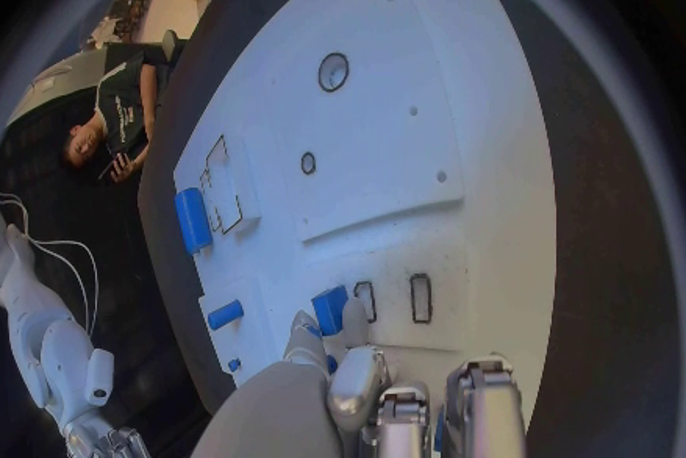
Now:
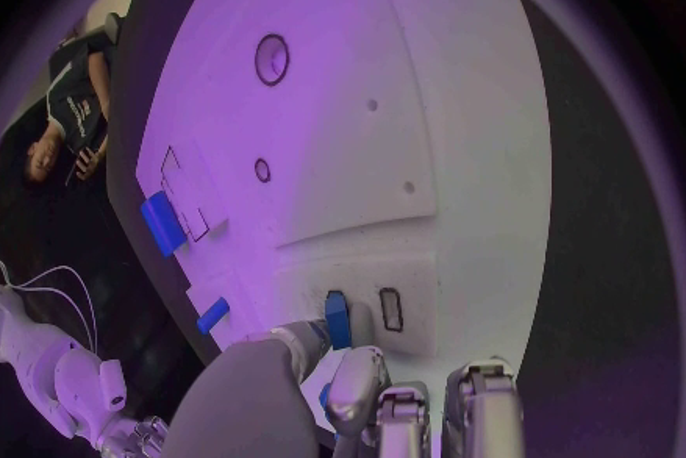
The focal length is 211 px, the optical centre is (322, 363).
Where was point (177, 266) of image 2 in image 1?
[194, 273]
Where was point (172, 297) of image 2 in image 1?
[180, 312]
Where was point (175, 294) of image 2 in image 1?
[184, 308]
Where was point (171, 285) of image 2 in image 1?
[181, 297]
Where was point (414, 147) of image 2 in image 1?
[445, 144]
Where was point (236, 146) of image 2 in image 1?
[285, 143]
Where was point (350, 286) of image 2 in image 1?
[380, 275]
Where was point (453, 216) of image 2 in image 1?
[478, 204]
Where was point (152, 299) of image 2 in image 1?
[156, 321]
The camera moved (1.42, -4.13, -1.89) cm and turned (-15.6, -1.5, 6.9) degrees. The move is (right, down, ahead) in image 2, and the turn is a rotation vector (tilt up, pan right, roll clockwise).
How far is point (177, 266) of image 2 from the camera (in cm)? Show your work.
Match in image 1: (194, 273)
Lens distortion: too large to triangulate
Depth: about 28.5 cm
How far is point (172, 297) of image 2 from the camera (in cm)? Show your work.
Match in image 1: (180, 312)
Lens distortion: too large to triangulate
Depth: about 40.6 cm
